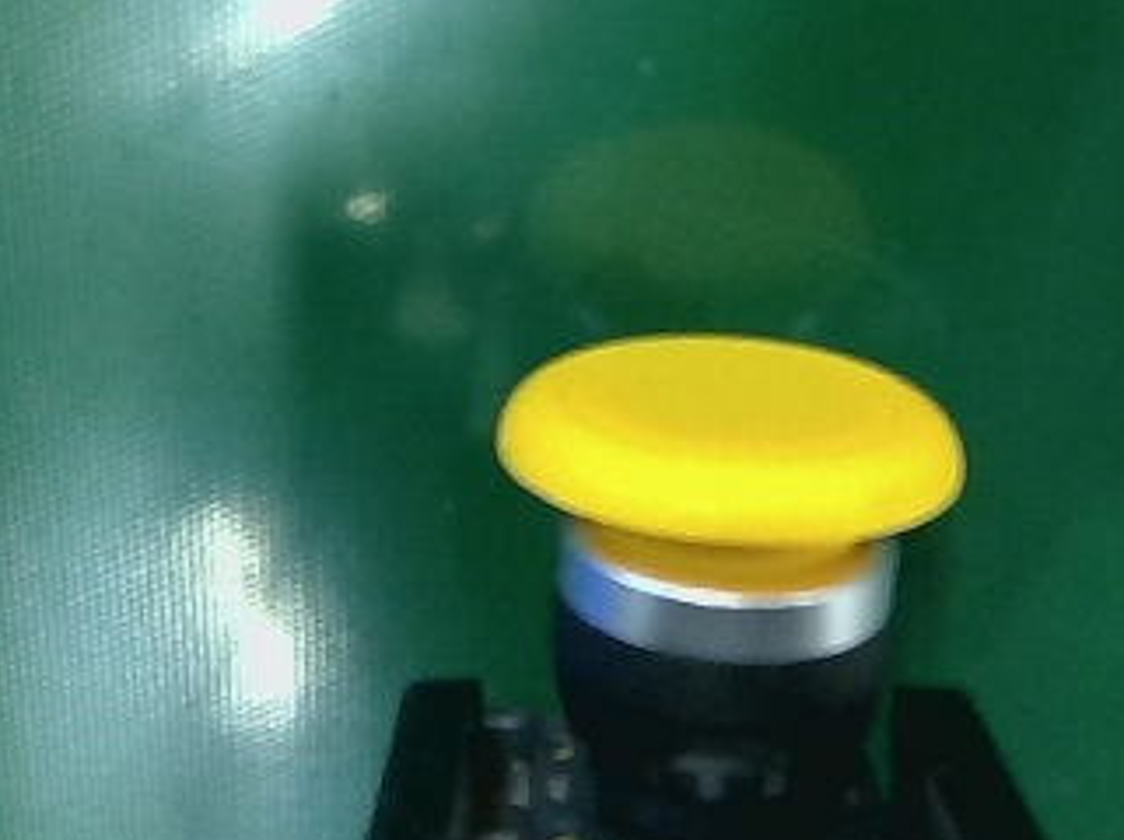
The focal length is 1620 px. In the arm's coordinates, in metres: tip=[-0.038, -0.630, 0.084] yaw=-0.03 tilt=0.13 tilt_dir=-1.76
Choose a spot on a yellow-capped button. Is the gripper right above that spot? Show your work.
Yellow-capped button: pixel (730, 439)
Where the gripper would land: (709, 777)
Offset right in the picture ≈ 0.001 m
Offset up in the picture ≈ 0.041 m
Picture right, in the arm's axes = (cos(yaw), sin(yaw)) = (cos(-0.03), sin(-0.03)) = (1.000, -0.030)
Picture up, in the arm's axes = (-sin(yaw), cos(yaw)) = (0.030, 1.000)
Move = offset right × picture right + offset up × picture up = 0.001 × (1.000, -0.030) + 0.041 × (0.030, 1.000) = (0.002, 0.041) m
Target = tip + move = (-0.038, -0.630) + (0.002, 0.041) = (-0.036, -0.589) m
Length of the move = √(0.002² + 0.041²) = 0.041 m
Lined up (within 0.02 m)? 0.041 ≥ 0.02, so no
